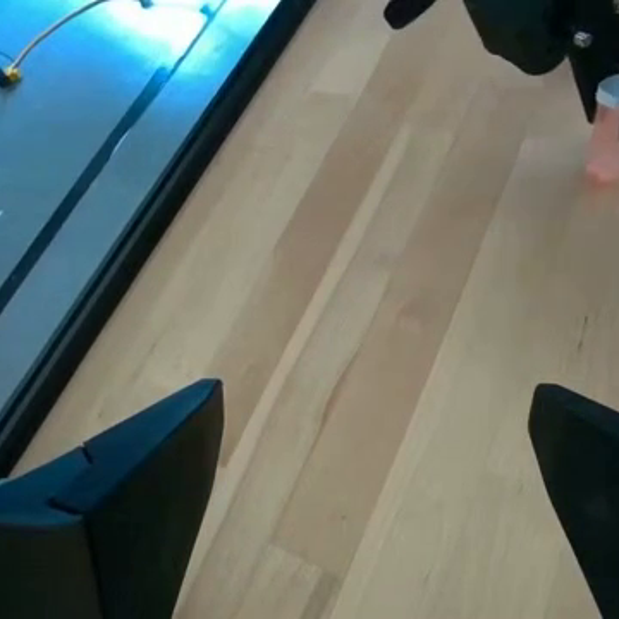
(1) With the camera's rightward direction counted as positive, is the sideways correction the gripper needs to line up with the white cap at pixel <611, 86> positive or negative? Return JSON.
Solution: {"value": "positive"}
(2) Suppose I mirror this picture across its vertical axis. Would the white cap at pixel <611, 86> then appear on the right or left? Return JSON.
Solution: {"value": "left"}
